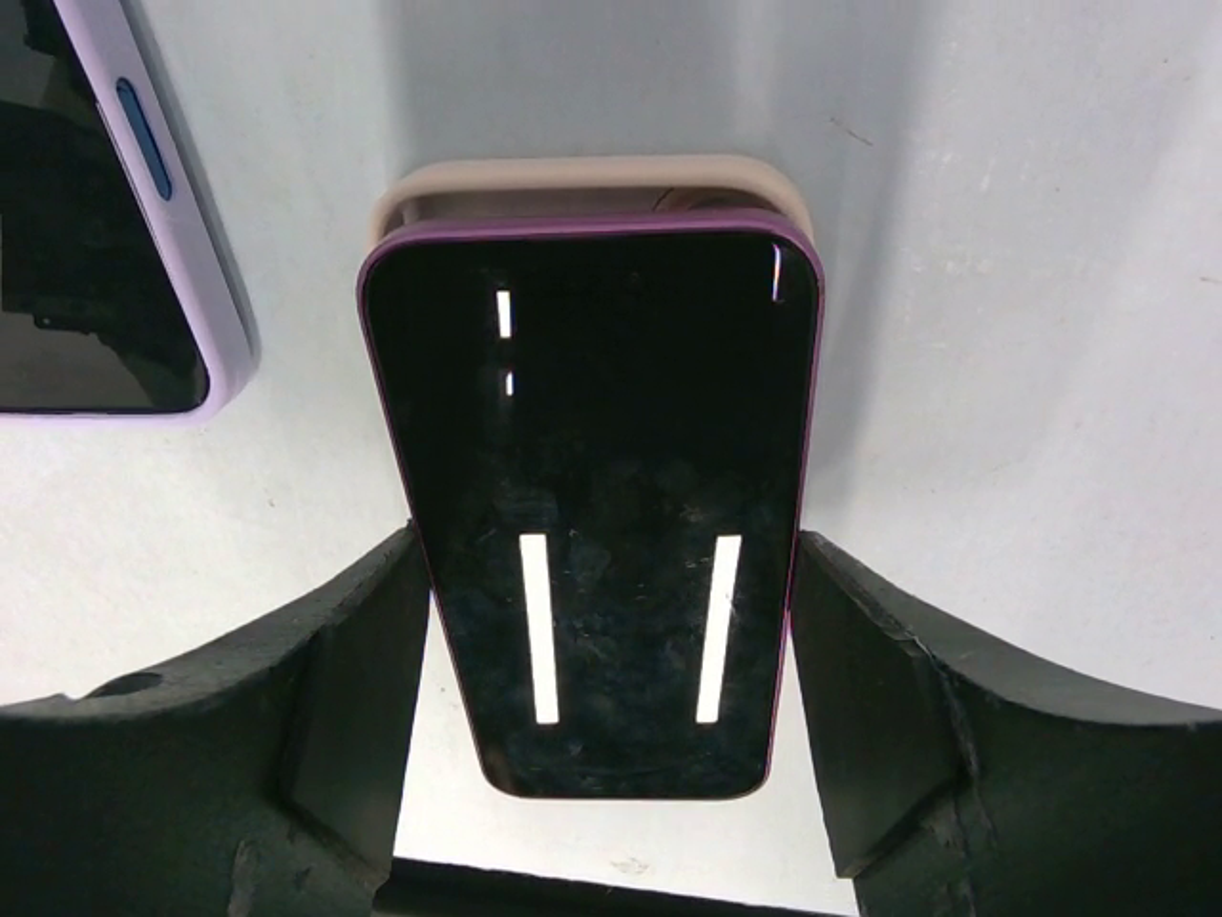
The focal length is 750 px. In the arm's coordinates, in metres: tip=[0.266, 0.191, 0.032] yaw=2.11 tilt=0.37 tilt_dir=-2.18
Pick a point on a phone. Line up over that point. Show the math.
Phone: at (596, 383)
Going straight down, the gripper lands at: (613, 547)
Offset right in the image ≈ -0.001 m
Offset up in the image ≈ 0.041 m
Image right, in the arm's axes = (cos(yaw), sin(yaw)) = (cos(2.11), sin(2.11)) = (-0.513, 0.858)
Image up, in the arm's axes = (-sin(yaw), cos(yaw)) = (-0.858, -0.513)
Move = offset right × image right + offset up × image up = -0.001 × (-0.513, 0.858) + 0.041 × (-0.858, -0.513) = (-0.035, -0.022) m
New position = tip + move = (0.266, 0.191) + (-0.035, -0.022) = (0.231, 0.169) m
Distance to move = √((-0.035)² + (-0.022)²) = 0.041 m
Lined up already (within 0.02 m)? 0.041 ≥ 0.02, so no
